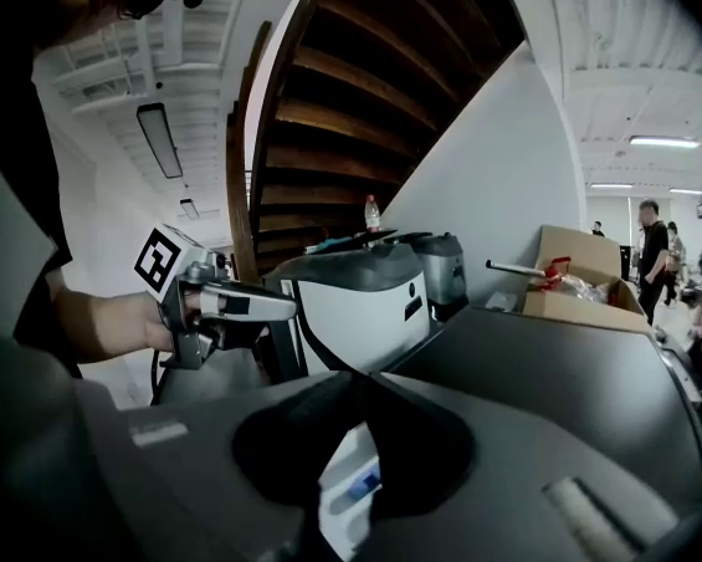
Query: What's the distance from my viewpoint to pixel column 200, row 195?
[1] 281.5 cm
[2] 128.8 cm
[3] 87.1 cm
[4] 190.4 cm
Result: 1
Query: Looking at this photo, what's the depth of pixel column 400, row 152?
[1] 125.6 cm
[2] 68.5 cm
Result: 1
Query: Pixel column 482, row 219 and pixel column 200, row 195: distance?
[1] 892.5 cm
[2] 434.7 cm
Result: 2
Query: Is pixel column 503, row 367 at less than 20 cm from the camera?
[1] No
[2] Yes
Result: 1
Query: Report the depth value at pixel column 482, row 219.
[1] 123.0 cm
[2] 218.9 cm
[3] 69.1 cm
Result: 1
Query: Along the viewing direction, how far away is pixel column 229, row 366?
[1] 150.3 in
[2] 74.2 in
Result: 2
